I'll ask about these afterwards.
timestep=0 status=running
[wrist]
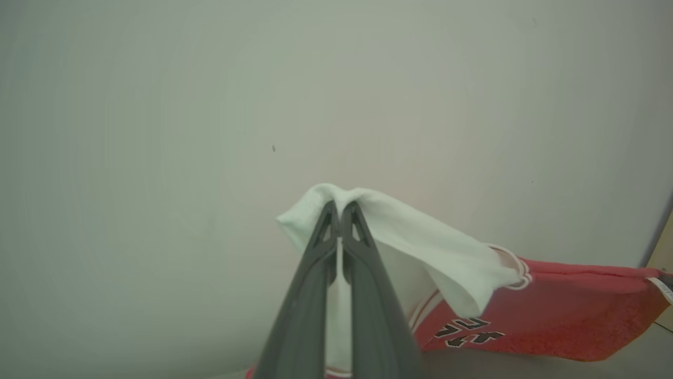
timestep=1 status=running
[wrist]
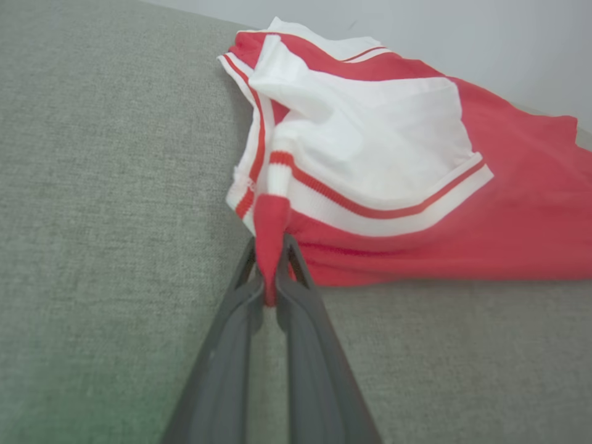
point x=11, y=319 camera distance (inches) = 3.3
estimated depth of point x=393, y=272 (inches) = 5.7
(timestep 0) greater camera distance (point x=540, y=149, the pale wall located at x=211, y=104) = point x=540, y=149
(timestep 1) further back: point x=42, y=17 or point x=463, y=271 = point x=42, y=17
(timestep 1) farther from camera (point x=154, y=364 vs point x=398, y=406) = point x=398, y=406
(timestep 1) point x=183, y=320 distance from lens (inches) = 4.1
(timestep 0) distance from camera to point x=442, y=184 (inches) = 19.0
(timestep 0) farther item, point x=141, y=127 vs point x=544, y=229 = point x=544, y=229
